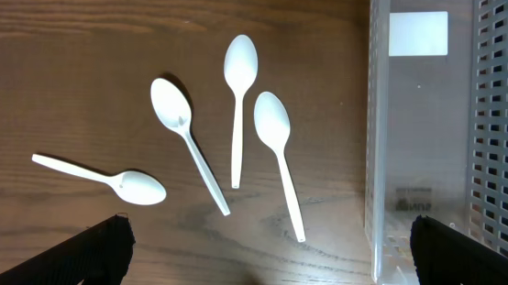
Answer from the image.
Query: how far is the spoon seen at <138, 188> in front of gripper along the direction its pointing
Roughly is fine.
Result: 8 inches
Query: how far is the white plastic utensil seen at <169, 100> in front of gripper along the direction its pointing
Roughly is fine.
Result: 9 inches
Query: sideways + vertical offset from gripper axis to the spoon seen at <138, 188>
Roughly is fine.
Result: 6 inches to the left, 6 inches down
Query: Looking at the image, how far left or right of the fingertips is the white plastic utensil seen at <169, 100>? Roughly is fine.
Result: 4 inches to the left
